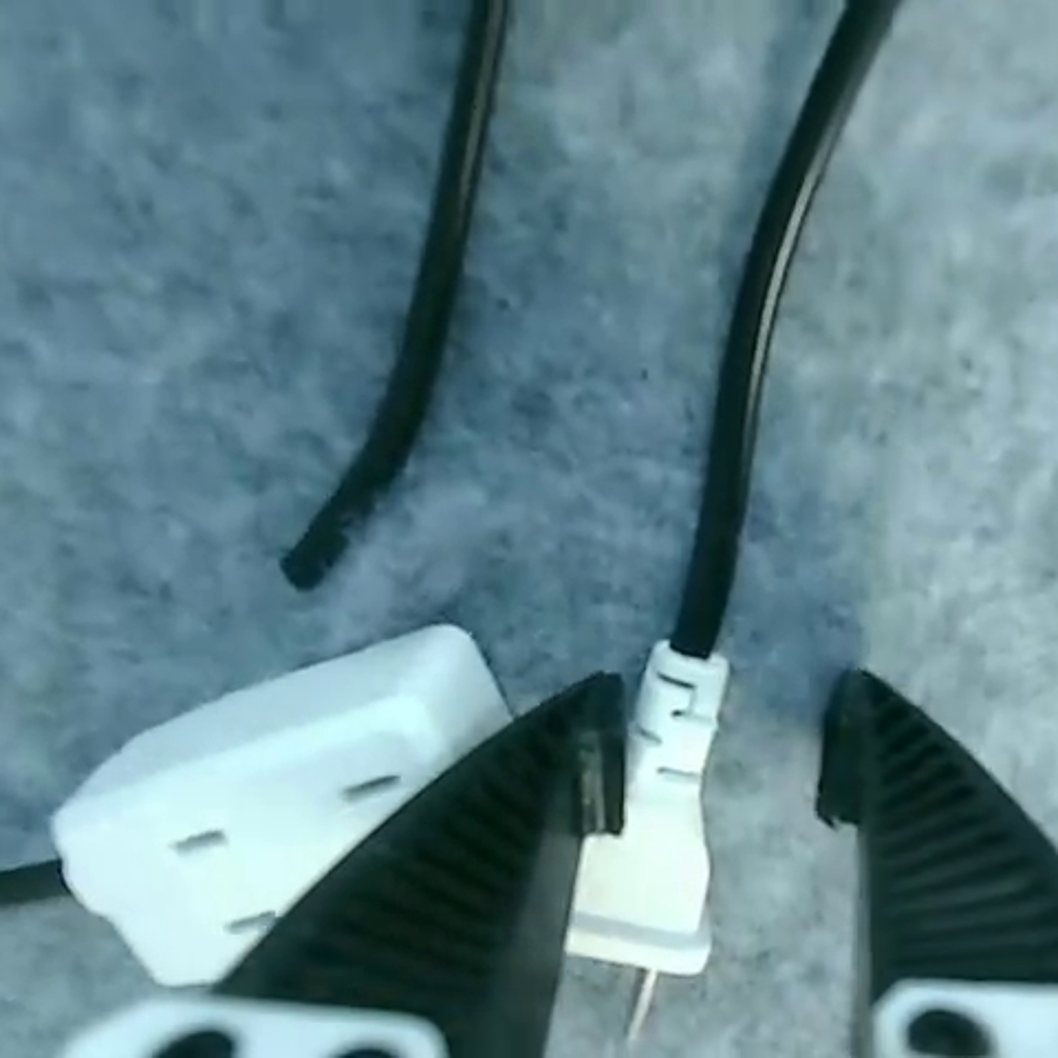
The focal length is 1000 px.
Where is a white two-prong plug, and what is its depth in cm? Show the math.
Location: (644, 880)
Opposite edges: (635, 965), (688, 657)
Span in pixels = √((688 − 635)² + (965 − 657)²) = 313 px
True span ≈ 4.7 cm
Distance = focal length × true span / span in pixels = 1000 × 4.7 / 313 = 15.0 cm
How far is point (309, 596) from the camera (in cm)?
14.7
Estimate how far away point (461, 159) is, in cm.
12.6
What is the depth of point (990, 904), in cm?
9.0
